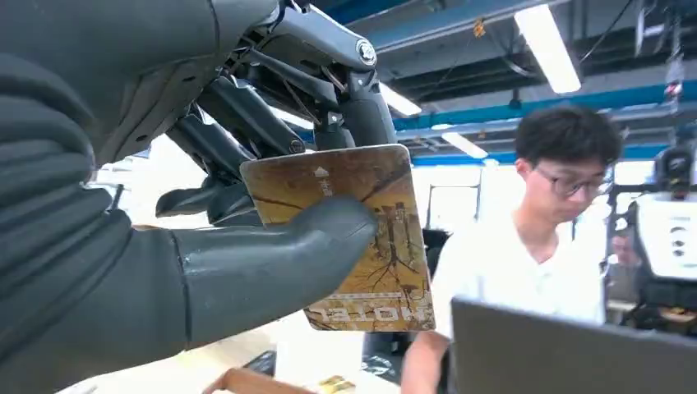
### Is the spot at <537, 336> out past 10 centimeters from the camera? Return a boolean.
true

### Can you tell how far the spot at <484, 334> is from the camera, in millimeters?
around 289 millimeters

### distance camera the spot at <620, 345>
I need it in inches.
around 9.4 inches

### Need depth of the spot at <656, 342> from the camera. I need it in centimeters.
around 22.7 centimeters

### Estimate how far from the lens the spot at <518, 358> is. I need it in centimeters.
around 27.9 centimeters

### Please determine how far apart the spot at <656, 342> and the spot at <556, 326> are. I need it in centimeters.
around 5.6 centimeters

